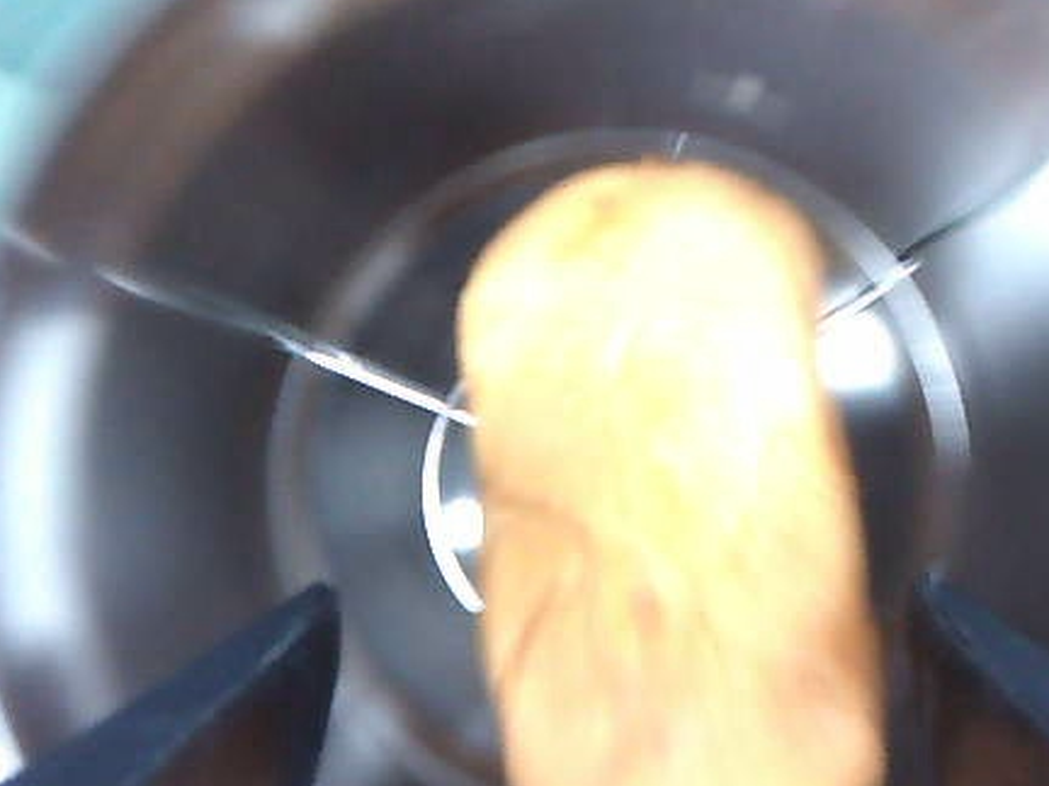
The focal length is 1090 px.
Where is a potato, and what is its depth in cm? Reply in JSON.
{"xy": [664, 505], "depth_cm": 12.6}
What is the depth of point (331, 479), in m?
0.188
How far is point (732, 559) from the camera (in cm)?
12.6
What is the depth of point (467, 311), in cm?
12.8
